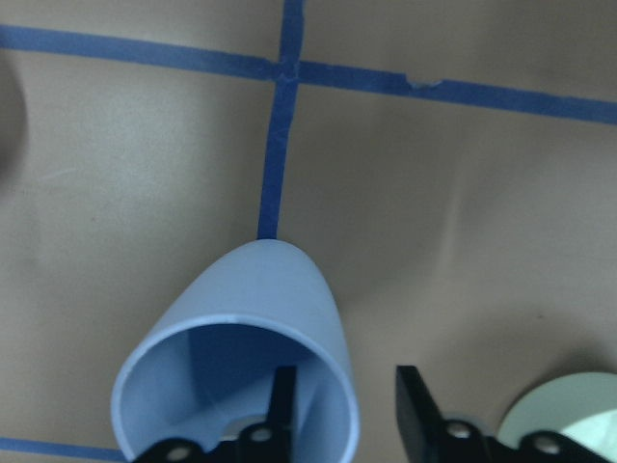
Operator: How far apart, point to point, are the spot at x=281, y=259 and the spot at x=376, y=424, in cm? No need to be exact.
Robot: 13 cm.
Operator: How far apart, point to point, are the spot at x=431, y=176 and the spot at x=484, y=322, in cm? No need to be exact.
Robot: 9 cm.
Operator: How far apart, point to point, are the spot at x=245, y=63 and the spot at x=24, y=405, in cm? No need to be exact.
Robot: 24 cm.
